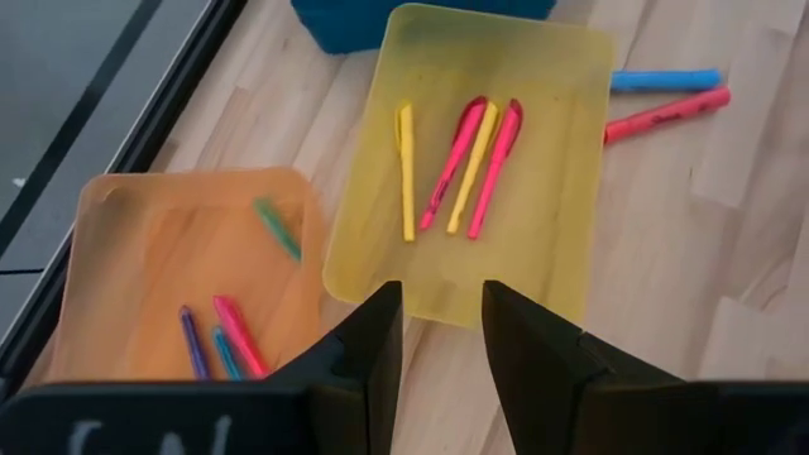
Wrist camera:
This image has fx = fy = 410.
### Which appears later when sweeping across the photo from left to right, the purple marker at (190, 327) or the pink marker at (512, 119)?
the pink marker

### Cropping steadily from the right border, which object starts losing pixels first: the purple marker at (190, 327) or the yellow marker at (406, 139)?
the yellow marker

